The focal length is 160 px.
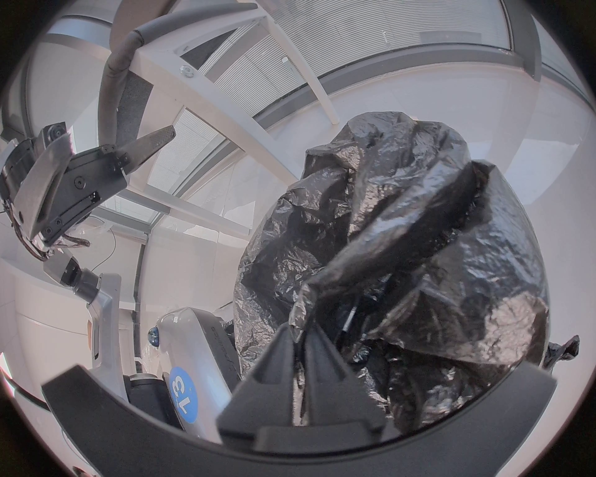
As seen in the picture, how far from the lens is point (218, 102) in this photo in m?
0.112

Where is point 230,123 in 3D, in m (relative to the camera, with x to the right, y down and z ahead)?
(-0.065, -0.113, 0.130)

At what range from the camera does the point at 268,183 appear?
58.1 cm

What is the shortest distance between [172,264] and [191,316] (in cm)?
104.0

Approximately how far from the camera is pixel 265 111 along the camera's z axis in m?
0.640

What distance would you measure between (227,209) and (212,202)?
209mm

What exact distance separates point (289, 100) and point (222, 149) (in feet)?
1.675

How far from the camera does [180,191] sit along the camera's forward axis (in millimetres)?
1233

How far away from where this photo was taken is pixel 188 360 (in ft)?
0.622

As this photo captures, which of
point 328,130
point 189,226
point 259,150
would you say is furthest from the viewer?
point 189,226

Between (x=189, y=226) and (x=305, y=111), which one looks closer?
(x=305, y=111)

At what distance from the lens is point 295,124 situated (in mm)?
577

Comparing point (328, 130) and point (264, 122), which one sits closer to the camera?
point (328, 130)

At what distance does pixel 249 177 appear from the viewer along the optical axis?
67.5 centimetres

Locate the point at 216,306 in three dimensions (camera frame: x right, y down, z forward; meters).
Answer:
(-0.323, 0.271, 0.572)

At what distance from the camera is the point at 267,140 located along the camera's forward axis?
16.9cm

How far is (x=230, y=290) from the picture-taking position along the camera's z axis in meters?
0.547

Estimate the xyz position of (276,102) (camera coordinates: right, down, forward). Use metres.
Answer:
(-0.097, -0.639, 0.606)

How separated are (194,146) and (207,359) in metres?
1.143

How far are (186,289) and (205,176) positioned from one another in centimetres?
77.6

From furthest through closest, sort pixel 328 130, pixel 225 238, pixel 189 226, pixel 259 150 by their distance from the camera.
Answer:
pixel 189 226 → pixel 225 238 → pixel 328 130 → pixel 259 150

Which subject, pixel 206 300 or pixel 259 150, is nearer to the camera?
pixel 259 150

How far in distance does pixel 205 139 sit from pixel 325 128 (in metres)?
0.766
